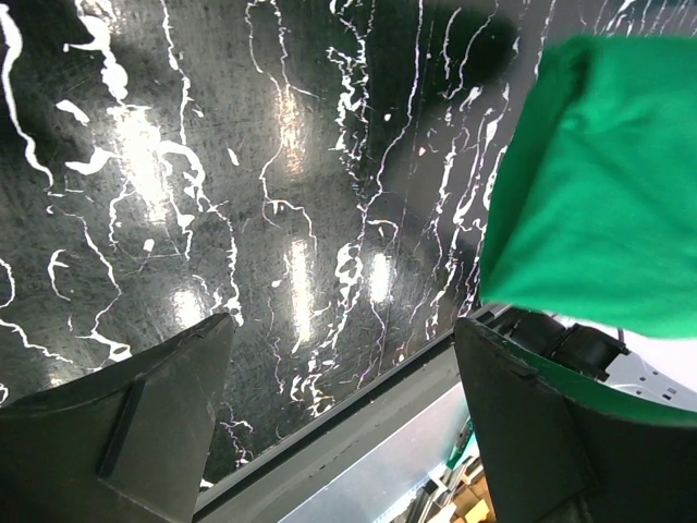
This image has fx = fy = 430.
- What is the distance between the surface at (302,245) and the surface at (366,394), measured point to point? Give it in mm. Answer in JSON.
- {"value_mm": 253}
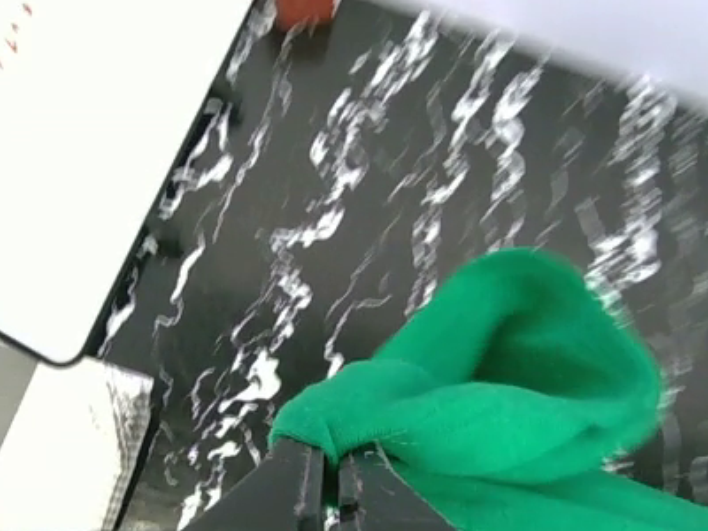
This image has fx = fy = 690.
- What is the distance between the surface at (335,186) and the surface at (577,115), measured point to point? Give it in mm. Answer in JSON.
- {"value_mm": 259}
